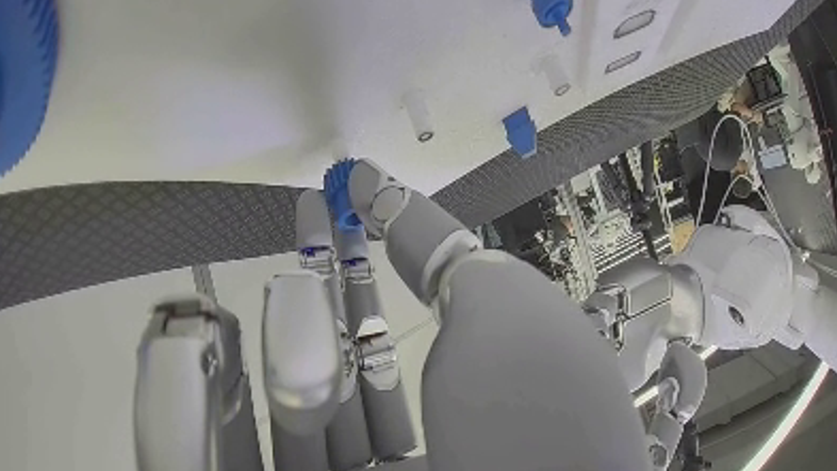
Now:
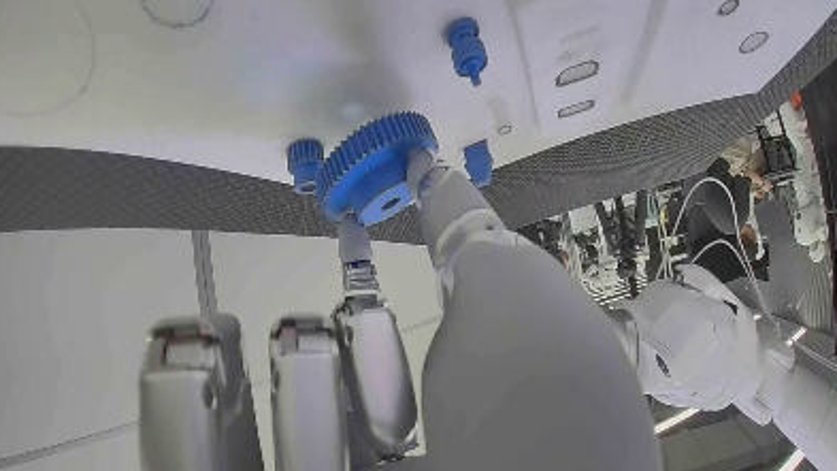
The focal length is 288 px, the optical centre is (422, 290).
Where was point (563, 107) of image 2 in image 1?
[612, 61]
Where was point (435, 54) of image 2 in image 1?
[506, 5]
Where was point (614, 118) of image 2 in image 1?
[651, 68]
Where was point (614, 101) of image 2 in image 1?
[657, 51]
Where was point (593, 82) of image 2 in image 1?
[645, 32]
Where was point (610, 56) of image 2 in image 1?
[666, 5]
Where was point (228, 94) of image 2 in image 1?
[247, 74]
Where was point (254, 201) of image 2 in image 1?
[271, 216]
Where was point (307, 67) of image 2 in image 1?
[355, 24]
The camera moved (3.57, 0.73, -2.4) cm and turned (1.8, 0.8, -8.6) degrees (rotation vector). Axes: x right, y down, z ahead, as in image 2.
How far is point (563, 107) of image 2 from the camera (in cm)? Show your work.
In image 1: (612, 61)
Lens distortion: too large to triangulate
Estimated depth ≈ 15.6 cm
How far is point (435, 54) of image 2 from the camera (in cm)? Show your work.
In image 1: (506, 5)
Lens distortion: too large to triangulate
Estimated depth ≈ 11.3 cm
